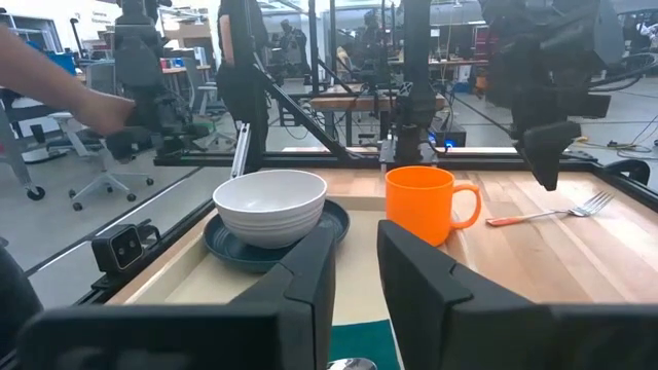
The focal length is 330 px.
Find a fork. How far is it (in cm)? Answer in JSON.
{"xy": [590, 209], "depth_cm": 52.5}
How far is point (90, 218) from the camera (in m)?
2.880
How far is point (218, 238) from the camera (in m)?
0.462
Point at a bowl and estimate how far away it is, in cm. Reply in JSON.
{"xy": [270, 200], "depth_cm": 50.4}
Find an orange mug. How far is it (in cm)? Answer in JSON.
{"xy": [430, 209], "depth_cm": 40.4}
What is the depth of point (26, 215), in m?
2.975
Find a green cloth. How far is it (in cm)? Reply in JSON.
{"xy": [364, 340], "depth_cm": 29.0}
